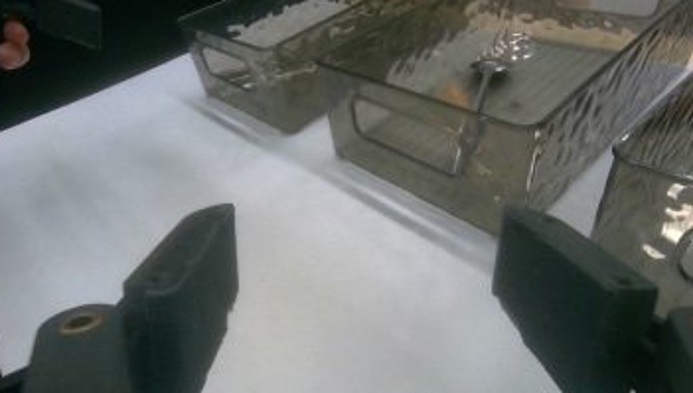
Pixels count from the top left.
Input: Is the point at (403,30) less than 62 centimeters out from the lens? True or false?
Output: true
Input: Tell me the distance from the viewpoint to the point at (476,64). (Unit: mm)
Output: 371 millimeters
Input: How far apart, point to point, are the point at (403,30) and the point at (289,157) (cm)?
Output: 13.0 centimeters
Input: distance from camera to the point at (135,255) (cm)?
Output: 27.5 centimeters
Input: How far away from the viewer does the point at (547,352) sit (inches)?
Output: 3.2 inches
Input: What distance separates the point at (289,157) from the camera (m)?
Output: 0.338 meters
